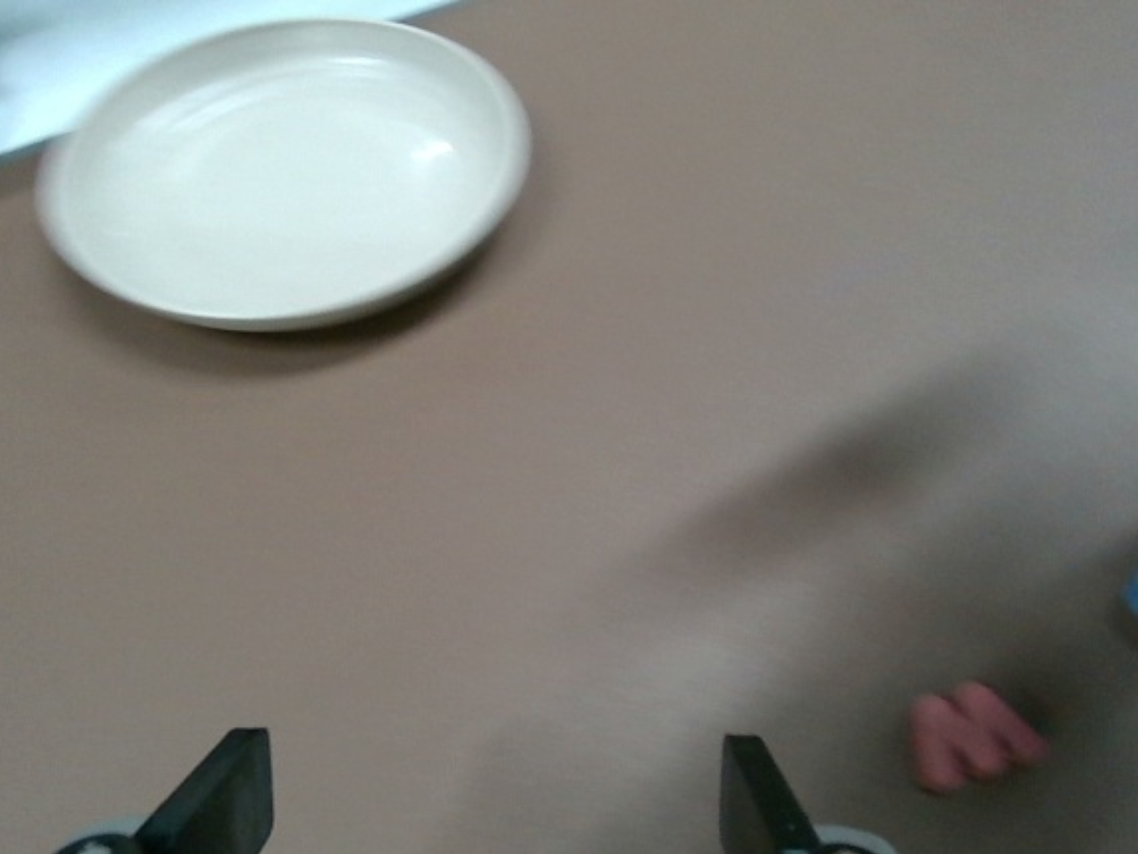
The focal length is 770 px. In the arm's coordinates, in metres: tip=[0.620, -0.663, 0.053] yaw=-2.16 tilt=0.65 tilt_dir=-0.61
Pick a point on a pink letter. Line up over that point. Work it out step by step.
Pink letter: at (971, 736)
Spot straight below the gripper: (507, 817)
Offset right in the picture ≈ 0.135 m
Offset up in the picture ≈ 0.019 m
Picture right, in the arm's axes = (cos(yaw), sin(yaw)) = (cos(-2.16), sin(-2.16)) = (-0.556, -0.831)
Picture up, in the arm's axes = (-sin(yaw), cos(yaw)) = (0.831, -0.556)
Move = offset right × picture right + offset up × picture up = 0.135 × (-0.556, -0.831) + 0.019 × (0.831, -0.556) = (-0.059, -0.123) m
Goal = tip + move = (0.620, -0.663) + (-0.059, -0.123) = (0.561, -0.786) m
Length of the move = √((-0.059)² + (-0.123)²) = 0.136 m
Lined up already (within 0.02 m)? 0.136 ≥ 0.02, so no
